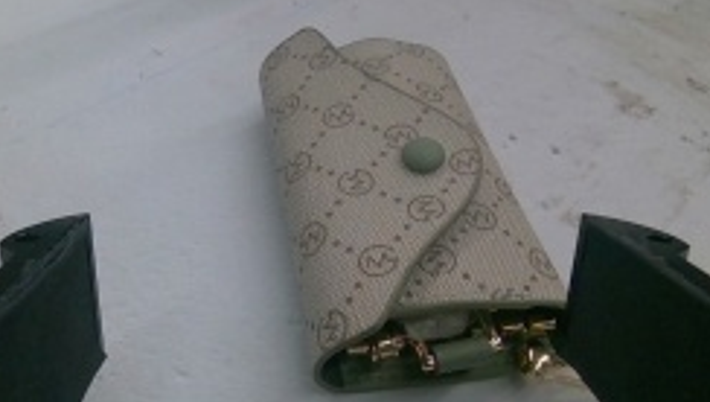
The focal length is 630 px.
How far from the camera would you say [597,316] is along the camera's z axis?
101 millimetres

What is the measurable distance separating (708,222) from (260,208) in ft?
0.43

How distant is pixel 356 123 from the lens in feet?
0.54

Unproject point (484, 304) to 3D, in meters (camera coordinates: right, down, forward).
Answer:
(0.027, 0.022, 0.137)

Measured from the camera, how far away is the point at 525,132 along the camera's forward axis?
22.0cm

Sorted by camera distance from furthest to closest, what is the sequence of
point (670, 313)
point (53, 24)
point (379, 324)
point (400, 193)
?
point (53, 24) > point (400, 193) > point (379, 324) > point (670, 313)

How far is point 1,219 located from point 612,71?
22.1 cm

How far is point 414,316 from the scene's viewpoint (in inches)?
5.35

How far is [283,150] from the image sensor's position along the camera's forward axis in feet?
0.56

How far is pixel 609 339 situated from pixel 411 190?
0.06 meters

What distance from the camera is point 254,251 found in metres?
0.17

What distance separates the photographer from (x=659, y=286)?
88 millimetres

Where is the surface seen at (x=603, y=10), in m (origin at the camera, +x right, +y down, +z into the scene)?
(0.105, -0.081, 0.291)

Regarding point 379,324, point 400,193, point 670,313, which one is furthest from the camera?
point 400,193

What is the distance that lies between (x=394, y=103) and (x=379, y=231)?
0.138 feet

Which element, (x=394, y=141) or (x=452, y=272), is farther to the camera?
(x=394, y=141)

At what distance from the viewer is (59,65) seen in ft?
0.73

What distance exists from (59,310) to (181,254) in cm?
8.4

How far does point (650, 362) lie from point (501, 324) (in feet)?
0.19

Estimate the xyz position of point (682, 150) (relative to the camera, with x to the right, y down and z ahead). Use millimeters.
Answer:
(106, -16, 223)

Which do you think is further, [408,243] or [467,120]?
[467,120]

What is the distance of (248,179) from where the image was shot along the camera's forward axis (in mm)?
191
